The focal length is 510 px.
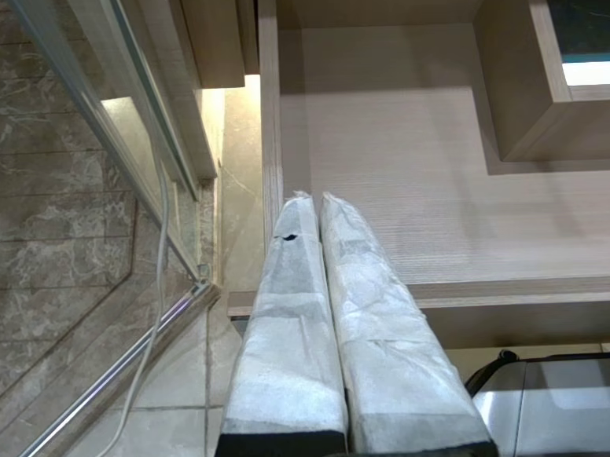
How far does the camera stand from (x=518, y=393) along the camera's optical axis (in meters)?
0.517

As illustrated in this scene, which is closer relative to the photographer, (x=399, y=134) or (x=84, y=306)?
(x=399, y=134)

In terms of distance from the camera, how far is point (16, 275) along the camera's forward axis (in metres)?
0.741

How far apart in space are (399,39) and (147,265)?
479 millimetres

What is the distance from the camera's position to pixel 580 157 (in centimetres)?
59.3

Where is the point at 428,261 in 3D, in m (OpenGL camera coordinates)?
(0.127, -0.037, -0.550)

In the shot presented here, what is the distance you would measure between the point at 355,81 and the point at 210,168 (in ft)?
0.894

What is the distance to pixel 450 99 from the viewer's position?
2.035 ft

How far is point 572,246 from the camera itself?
56.4 centimetres

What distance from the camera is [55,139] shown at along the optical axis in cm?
83.5

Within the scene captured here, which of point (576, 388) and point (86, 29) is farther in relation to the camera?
point (576, 388)

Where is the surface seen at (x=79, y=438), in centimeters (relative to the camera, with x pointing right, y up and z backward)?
(-31.6, -29.3, -67.6)

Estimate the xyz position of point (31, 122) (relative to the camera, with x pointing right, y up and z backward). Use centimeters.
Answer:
(-47.3, 18.2, -84.5)

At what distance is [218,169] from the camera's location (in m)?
0.836

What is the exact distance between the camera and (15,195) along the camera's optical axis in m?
0.793

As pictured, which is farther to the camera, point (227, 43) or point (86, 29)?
point (227, 43)

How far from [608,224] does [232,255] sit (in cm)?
50.4

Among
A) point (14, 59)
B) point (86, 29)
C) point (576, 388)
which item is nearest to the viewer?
point (86, 29)

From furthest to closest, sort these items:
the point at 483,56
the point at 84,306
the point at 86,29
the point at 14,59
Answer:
the point at 14,59
the point at 84,306
the point at 483,56
the point at 86,29

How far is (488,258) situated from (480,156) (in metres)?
0.121

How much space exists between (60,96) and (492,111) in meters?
0.699

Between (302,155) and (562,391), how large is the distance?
0.363 metres

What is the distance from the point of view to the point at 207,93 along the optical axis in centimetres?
70.5
